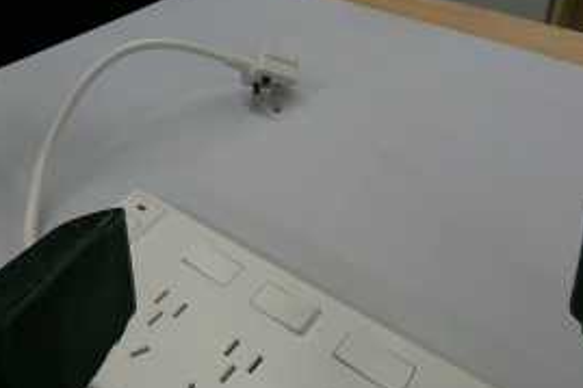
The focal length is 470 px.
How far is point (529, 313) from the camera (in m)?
0.21
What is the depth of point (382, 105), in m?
0.34
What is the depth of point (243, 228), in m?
0.27
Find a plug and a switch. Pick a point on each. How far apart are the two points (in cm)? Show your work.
Plug: at (274, 68), depth ≈ 33.5 cm
Switch: at (284, 306), depth ≈ 20.0 cm
Gap across the image ≈ 13.8 cm
Depth gap = 33.5 - 20.0 = 13.5 cm
Straight-line distance = √(gap across the image² + depth gap²) = √(13.8² + 13.5²) = 19.3 cm
